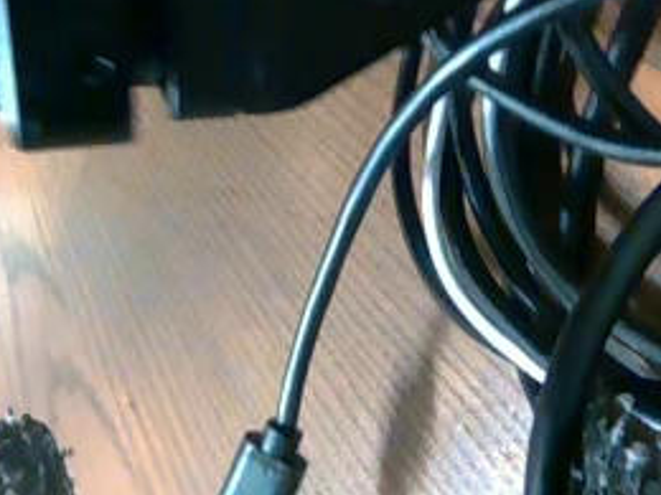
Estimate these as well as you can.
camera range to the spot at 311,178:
219 mm
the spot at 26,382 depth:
405 mm
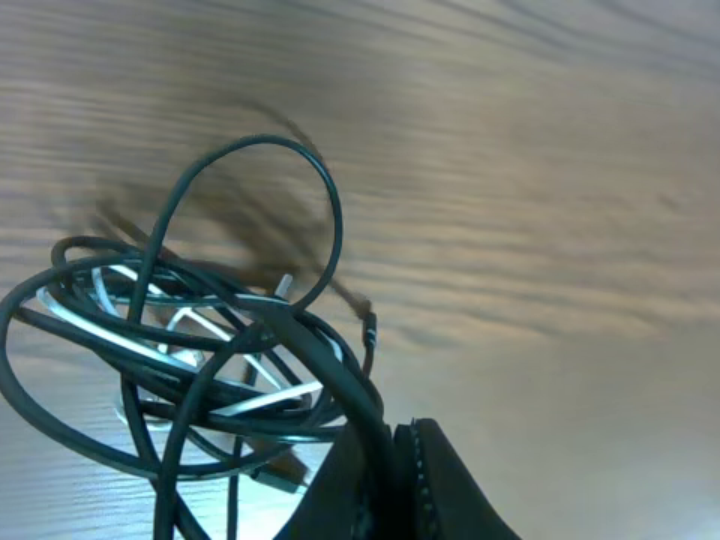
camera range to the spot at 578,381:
315 mm
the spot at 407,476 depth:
76 mm
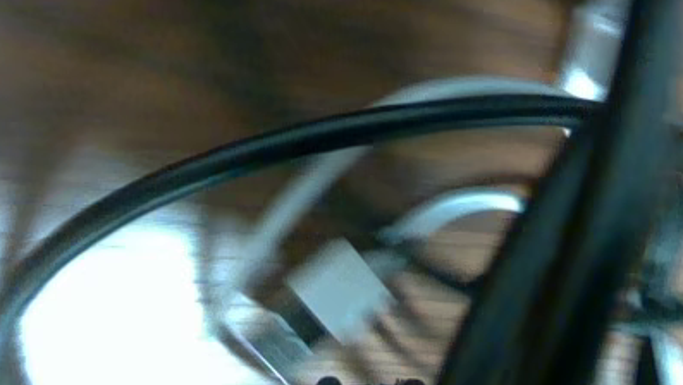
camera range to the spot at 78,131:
86 mm
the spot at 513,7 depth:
97 mm
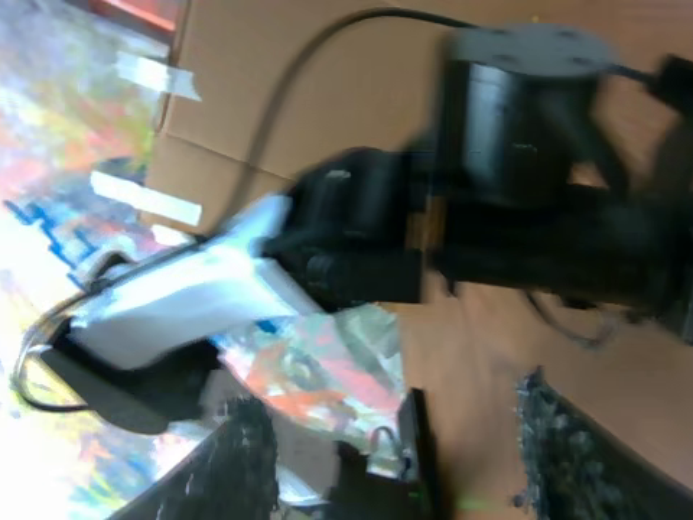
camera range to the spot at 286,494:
484 mm
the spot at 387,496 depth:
550 mm
